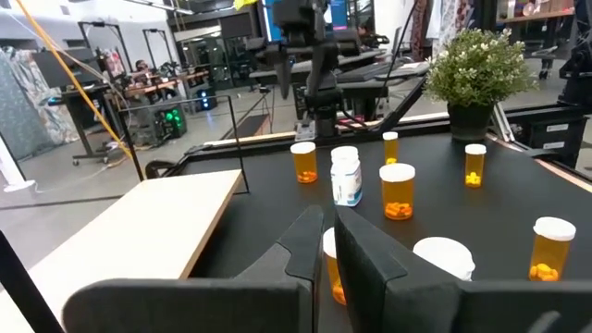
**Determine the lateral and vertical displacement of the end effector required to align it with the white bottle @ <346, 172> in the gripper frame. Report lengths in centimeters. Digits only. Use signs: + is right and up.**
(+5.8, -9.8)

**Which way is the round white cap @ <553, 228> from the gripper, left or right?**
right

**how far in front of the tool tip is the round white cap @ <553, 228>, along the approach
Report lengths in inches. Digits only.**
5.1

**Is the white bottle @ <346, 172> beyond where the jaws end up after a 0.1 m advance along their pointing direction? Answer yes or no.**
Yes

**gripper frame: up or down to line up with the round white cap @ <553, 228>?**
down

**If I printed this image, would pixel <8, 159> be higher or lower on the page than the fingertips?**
Higher

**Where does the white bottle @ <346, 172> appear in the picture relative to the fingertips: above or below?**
Above

